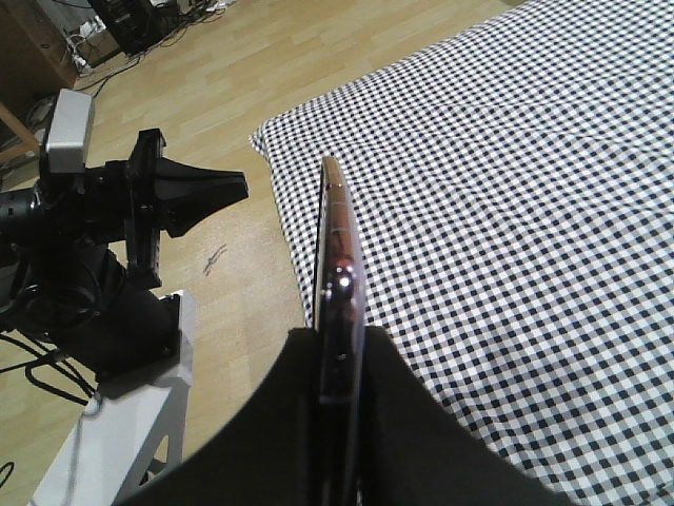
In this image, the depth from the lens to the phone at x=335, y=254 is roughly 0.110 m.
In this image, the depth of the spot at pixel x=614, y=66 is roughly 0.983 m.
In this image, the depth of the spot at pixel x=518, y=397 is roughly 0.661 m.
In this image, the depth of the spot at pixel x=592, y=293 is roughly 0.715 m.
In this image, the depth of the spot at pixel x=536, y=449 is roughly 0.618 m.
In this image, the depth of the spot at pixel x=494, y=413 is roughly 0.658 m.
